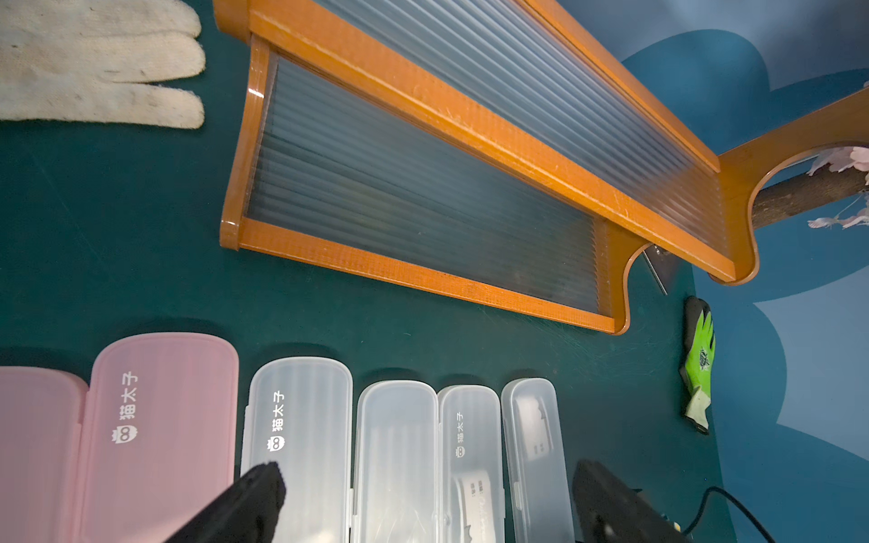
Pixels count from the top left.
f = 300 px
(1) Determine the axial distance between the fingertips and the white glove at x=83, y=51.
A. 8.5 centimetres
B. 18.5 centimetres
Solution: B. 18.5 centimetres
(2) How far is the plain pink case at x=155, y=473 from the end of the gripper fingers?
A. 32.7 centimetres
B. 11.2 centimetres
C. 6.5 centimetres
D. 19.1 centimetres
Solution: D. 19.1 centimetres
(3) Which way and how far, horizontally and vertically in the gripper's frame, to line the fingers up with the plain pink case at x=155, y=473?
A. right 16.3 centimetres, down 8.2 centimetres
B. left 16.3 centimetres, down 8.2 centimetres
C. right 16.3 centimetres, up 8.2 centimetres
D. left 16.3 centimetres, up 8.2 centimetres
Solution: B. left 16.3 centimetres, down 8.2 centimetres
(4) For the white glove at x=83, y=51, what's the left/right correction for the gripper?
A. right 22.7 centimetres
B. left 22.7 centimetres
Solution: B. left 22.7 centimetres
